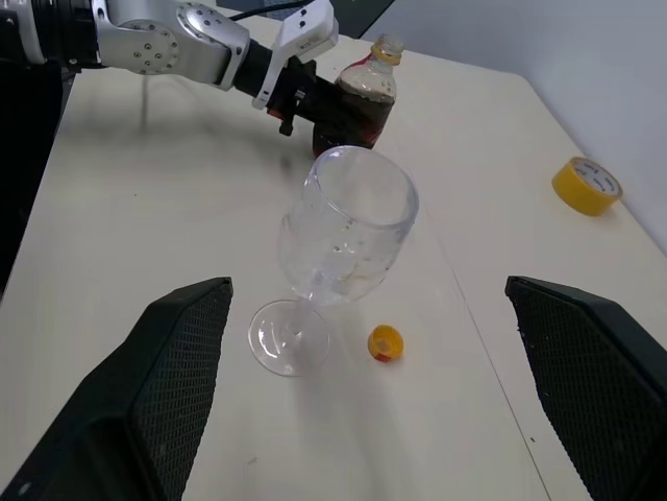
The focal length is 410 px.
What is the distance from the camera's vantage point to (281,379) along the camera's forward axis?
1.027 feet

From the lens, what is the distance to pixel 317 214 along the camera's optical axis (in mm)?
214

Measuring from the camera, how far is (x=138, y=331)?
0.228ft

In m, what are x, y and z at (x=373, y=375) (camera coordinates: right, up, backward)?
(0.038, -0.103, -0.339)

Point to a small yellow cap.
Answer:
(385, 341)

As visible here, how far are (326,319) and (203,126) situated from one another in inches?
10.09

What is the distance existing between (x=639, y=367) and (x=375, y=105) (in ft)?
1.304

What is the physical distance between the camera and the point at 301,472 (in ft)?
0.913

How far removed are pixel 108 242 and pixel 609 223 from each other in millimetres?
667

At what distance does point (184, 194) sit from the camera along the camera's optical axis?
0.390 meters

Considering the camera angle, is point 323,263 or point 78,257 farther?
point 78,257

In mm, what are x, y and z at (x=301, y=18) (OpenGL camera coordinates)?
(-24, 212, -375)

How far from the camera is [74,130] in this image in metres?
0.393

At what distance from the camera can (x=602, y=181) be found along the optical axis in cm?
61.5

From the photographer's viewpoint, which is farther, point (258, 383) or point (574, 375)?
point (258, 383)

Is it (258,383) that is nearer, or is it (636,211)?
(258,383)

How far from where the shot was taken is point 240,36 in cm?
37.7

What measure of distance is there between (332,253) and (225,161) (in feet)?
0.843
